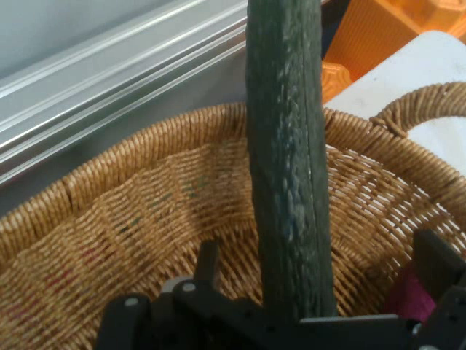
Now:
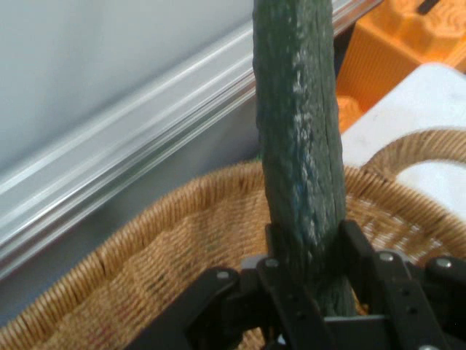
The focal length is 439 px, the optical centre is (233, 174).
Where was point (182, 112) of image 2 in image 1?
[168, 54]
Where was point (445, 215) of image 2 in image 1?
[457, 178]
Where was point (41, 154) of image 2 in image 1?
[5, 82]
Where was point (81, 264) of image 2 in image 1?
[44, 193]
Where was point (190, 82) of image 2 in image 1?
[179, 22]
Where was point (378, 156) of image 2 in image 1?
[391, 107]
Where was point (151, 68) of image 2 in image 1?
[138, 0]
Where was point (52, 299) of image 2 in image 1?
[5, 230]
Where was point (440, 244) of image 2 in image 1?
[446, 210]
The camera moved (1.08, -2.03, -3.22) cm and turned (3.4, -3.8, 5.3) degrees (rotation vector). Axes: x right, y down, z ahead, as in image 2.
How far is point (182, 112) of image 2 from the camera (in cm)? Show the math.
Match in image 1: (168, 54)
Lens distortion: small
Without the rotation = (168, 54) rotated by (-3.4, 3.8, -5.3) degrees = (189, 87)
Parallax in y = 87 - 112 = -25 px
Pixels from centre = 87 - 174 = -87 px
Depth = (focal length * move down - pixels from centre * move ahead) / parallax = (439 * (-2.03) - (-87) * (-3.22)) / (-25) = (-891.17 - 280.14) / (-25) = -1171.31 / (-25) = 46.9 cm
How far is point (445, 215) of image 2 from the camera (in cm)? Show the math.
Match in image 1: (457, 178)
Lens distortion: small
Without the rotation = (457, 178) rotated by (-3.4, 3.8, -5.3) degrees = (496, 182)
Parallax in x = 496 - 445 = 51 px
Pixels from centre = 496 - 233 = 263 px
Depth = (focal length * move right - pixels from centre * move ahead) / parallax = (439 * 1.08 - 263 * (-3.22)) / 51 = (474.12 - (-846.86)) / 51 = 1320.98 / 51 = 25.9 cm
